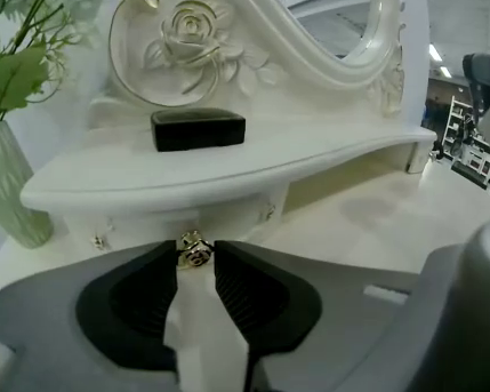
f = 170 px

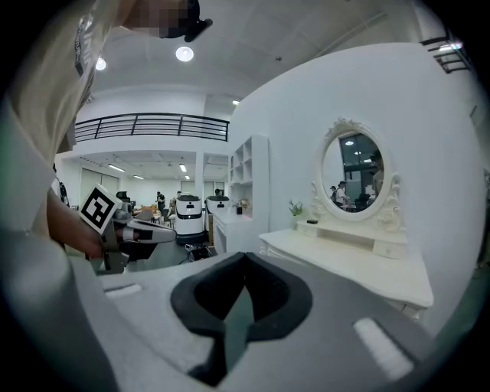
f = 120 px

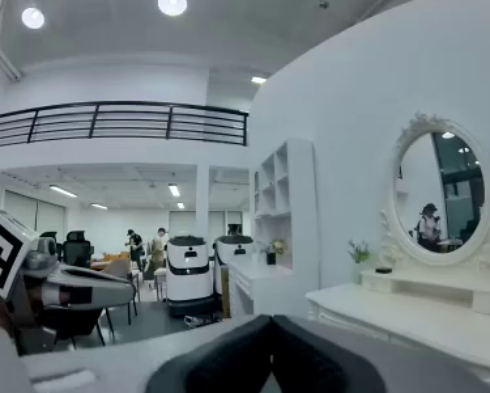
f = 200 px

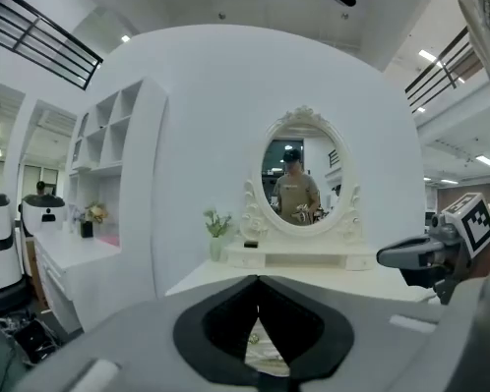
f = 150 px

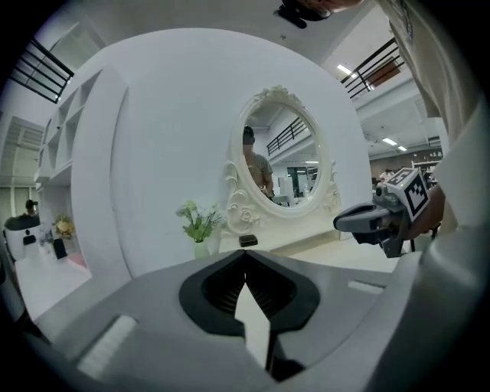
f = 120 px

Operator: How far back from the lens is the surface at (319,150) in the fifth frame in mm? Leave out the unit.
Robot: 597
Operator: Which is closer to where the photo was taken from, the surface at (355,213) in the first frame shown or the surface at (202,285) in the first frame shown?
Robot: surface at (202,285) in the first frame shown
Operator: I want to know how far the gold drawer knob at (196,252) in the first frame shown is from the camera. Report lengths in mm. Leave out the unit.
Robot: 100
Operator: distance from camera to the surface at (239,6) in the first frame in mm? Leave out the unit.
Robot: 123
